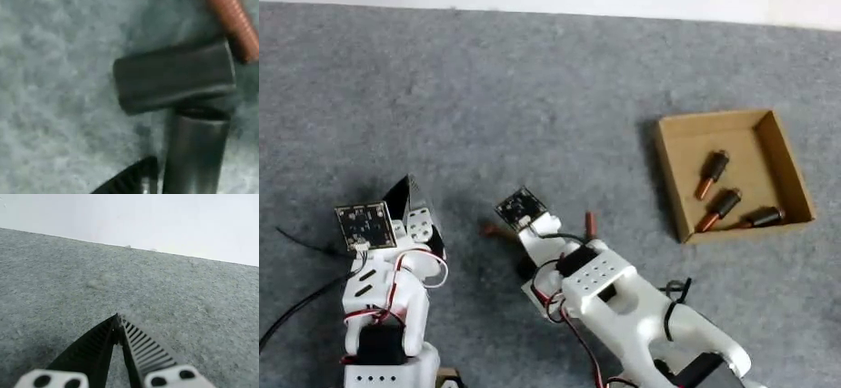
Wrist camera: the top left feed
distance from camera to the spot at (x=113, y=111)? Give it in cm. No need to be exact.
12 cm from the camera.
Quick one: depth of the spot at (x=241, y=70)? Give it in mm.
It's about 107 mm away.
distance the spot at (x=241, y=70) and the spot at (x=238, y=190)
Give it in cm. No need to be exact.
~4 cm
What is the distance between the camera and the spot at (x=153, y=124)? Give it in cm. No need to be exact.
Roughly 12 cm from the viewpoint.
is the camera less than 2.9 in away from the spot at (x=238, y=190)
no
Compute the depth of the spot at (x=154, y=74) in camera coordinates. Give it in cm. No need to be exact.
That's 10 cm.
